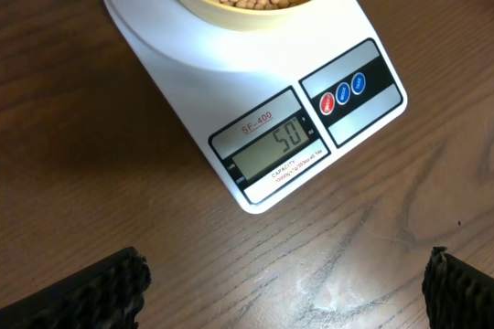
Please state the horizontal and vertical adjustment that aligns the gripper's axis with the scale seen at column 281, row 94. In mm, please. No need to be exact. left: 5, up: 27
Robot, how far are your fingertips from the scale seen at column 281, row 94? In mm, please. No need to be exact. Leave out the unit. 129
